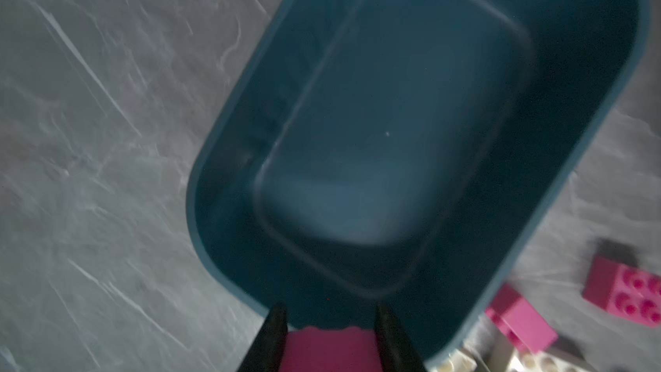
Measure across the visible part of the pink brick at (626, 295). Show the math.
Physical size ≈ 3.1 cm
Endpoints: (620, 316), (636, 268)
Size in the image = √((636 - 620)² + (316 - 268)²) = 51 px
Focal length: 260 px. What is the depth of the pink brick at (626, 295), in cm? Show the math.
Distance from the camera = focal length × physical size / size in the image = 260 × 3.1 / 51 = 15.8 cm
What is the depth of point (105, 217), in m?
0.213
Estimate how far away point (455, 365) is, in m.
0.187
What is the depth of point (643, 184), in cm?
18.6
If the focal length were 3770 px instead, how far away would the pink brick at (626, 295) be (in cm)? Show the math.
Distance from the camera = focal length × physical size / size in the image = 3770 × 3.1 / 51 = 229.2 cm
